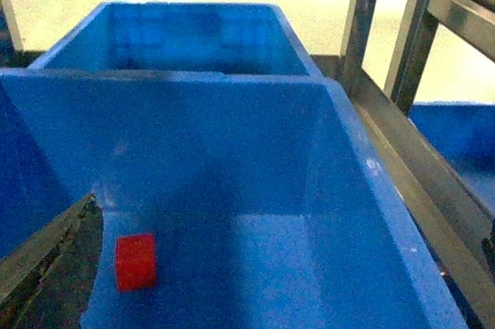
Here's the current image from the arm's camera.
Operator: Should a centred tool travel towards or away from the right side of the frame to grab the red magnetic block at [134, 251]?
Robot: away from
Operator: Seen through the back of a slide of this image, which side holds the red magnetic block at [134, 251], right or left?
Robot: right
